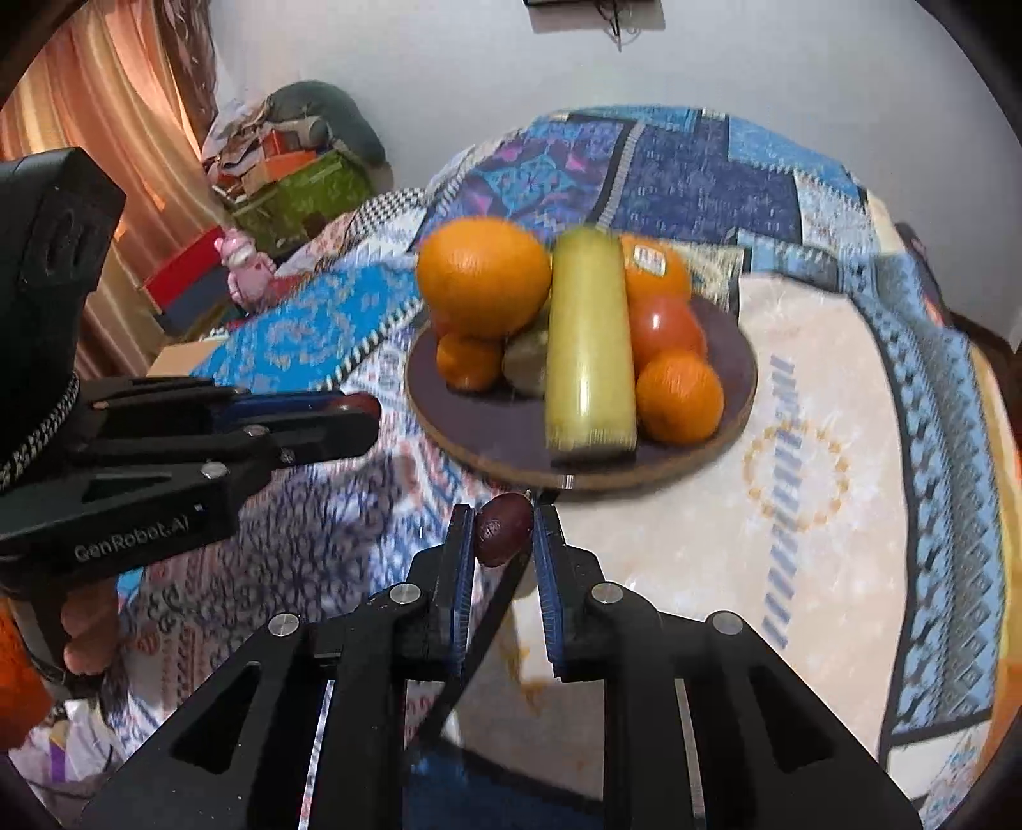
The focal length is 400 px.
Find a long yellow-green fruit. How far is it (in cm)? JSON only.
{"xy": [591, 376], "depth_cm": 14.6}
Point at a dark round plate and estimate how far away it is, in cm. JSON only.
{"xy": [495, 433], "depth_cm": 18.2}
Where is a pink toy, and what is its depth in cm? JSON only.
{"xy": [250, 269], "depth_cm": 77.5}
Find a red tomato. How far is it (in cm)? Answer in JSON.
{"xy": [662, 321], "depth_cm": 16.4}
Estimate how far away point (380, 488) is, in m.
0.176
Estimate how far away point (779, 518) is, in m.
0.129
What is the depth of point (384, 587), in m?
0.143
